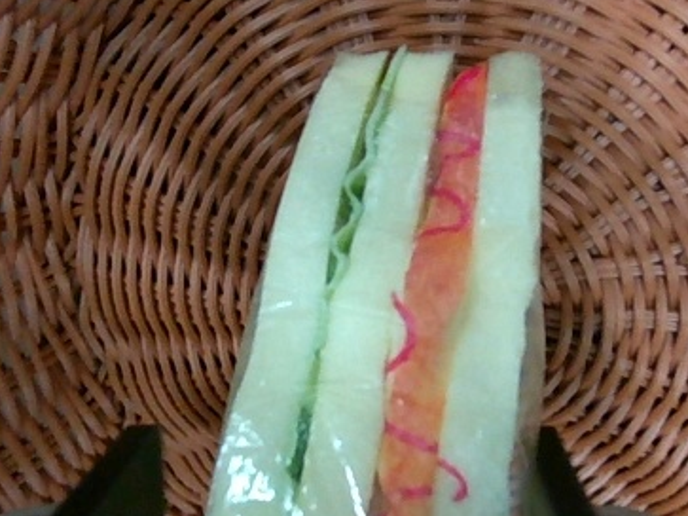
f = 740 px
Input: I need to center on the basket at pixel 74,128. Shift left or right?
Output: left
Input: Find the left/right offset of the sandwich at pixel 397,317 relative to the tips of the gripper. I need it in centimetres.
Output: 1.1 to the right
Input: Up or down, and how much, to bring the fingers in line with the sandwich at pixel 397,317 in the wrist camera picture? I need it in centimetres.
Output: 3.9 up
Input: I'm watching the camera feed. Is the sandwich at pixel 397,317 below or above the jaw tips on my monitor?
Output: above
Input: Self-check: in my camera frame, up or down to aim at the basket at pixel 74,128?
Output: up
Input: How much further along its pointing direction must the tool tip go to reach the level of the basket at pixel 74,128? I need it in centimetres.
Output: 4.7
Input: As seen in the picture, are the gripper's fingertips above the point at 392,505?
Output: yes
